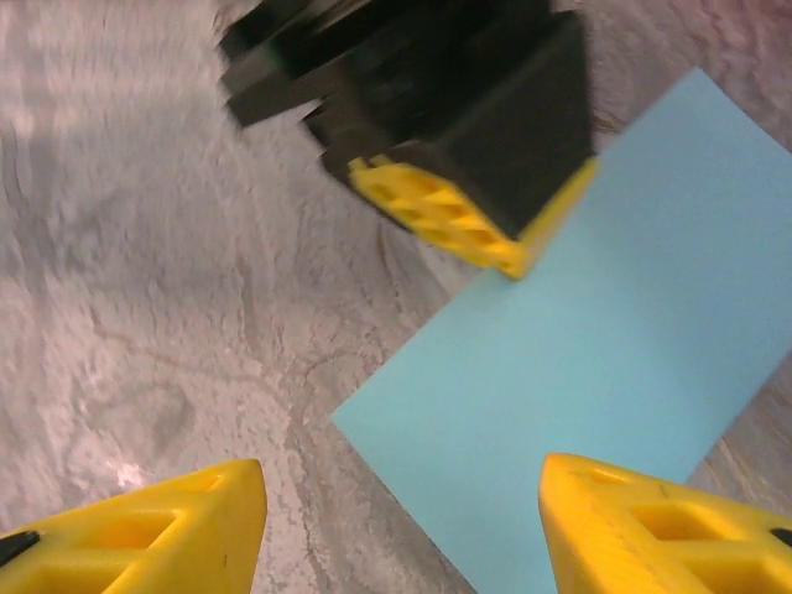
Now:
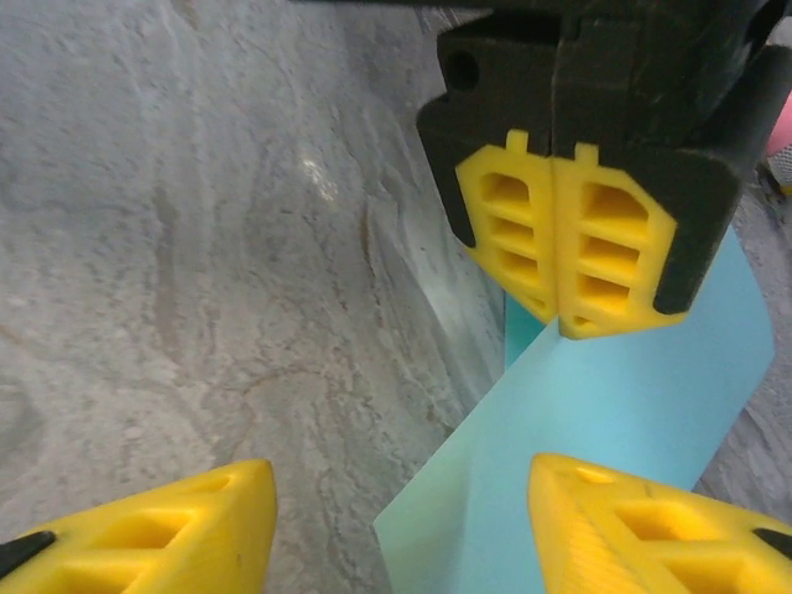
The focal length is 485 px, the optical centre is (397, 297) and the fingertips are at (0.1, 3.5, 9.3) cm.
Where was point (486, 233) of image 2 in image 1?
[408, 221]
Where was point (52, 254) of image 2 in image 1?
[187, 312]
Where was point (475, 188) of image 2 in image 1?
[377, 196]
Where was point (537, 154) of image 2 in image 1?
[371, 167]
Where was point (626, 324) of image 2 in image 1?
[519, 257]
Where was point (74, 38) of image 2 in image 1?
[184, 183]
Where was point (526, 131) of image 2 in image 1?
[358, 157]
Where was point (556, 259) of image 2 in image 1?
[444, 226]
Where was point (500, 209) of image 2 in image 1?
[398, 204]
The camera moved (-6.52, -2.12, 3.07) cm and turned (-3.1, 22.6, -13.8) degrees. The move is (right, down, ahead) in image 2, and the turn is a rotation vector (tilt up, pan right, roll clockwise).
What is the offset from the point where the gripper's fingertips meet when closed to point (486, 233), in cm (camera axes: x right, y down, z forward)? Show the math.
In image 1: (408, 221)
Lens distortion: small
Corrected for the turn = (408, 221) rotated by (3.1, -22.6, 13.8) degrees = (232, 169)
Parallax in x = 232 - 486 = -254 px
Pixels from centre = 232 - 397 = -165 px
Depth = (focal length * move right - pixels from centre * move ahead) / parallax = (485 * (-6.52) - (-165) * 3.07) / (-254) = (-3162.2 - (-506.55)) / (-254) = -2655.65 / (-254) = 10.5 cm
Right of the camera = (x - centre x) * depth / focal length = (486 - 397) * 10.5 / 485 = 1.9 cm
Down from the camera = (y - centre y) * depth / focal length = (233 - 297) * 10.5 / 485 = -1.4 cm
Offset = (right, down, depth) - fingertips = (1.9, -1.4, 10.5) - (0.1, 3.5, 9.3) = (1.8, -4.9, 1.2) cm
Between the fingers? no
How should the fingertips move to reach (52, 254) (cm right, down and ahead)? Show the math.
In image 1: (187, 312)
Lens distortion: small
Corrected for the turn = (187, 312) rotated by (3.1, -22.6, 13.8) degrees = (-97, 191)
Parallax in x = -97 - 52 = -149 px
Pixels from centre = -97 - 397 = -494 px
Depth = (focal length * move right - pixels from centre * move ahead) / parallax = (485 * (-6.52) - (-494) * 3.07) / (-149) = (-3162.2 - (-1516.58)) / (-149) = -1645.62 / (-149) = 11.0 cm
Right of the camera = (x - centre x) * depth / focal length = (52 - 397) * 11.0 / 485 = -7.8 cm
Down from the camera = (y - centre y) * depth / focal length = (254 - 297) * 11.0 / 485 = -1.0 cm
Offset = (right, down, depth) - fingertips = (-7.8, -1.0, 11.0) - (0.1, 3.5, 9.3) = (-7.9, -4.5, 1.7) cm
Between the fingers? no
